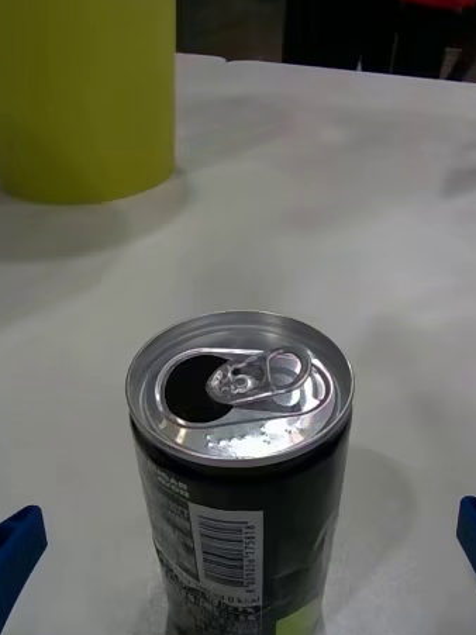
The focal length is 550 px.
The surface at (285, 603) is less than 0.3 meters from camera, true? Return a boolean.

true

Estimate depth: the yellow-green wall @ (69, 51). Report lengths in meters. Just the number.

0.396

